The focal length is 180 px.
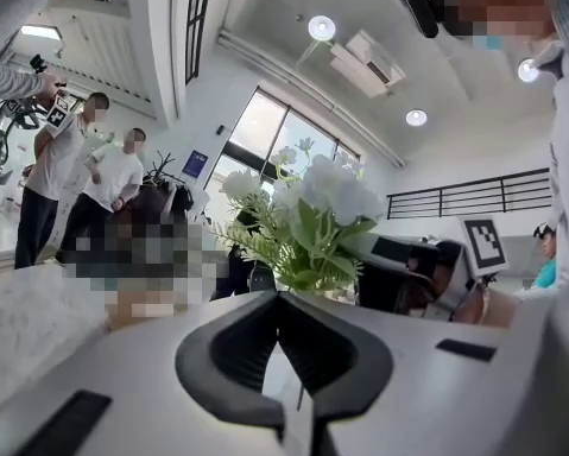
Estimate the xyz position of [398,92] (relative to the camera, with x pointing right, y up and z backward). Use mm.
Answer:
(3171, 3544, -3573)

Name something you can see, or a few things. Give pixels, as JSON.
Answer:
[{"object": "flowers", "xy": [311, 207]}]

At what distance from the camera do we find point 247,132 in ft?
11.472

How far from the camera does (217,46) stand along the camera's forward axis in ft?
9.032

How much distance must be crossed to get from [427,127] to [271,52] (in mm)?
5094

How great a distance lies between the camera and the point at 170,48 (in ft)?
3.854

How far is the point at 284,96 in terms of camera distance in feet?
12.110

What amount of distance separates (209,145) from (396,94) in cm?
501.2

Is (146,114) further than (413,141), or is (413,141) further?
(413,141)

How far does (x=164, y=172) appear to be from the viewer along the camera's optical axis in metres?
2.416

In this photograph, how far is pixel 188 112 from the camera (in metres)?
2.677

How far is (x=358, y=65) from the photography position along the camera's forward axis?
2.834 meters

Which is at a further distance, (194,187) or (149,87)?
(194,187)

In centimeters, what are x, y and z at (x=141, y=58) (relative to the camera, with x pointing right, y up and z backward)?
(-155.5, 178.8, -107.9)

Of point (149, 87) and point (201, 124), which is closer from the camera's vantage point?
point (149, 87)

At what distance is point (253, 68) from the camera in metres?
3.238

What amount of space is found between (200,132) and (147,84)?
1.336 m

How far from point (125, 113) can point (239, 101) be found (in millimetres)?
2300
